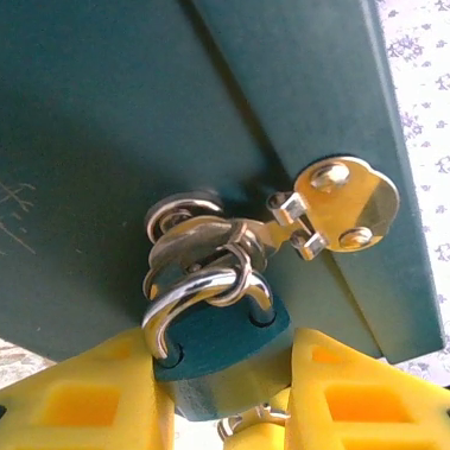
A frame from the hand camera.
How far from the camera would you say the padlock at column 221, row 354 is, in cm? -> Estimated at 7.8 centimetres.
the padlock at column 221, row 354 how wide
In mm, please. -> I'd say 24 millimetres.
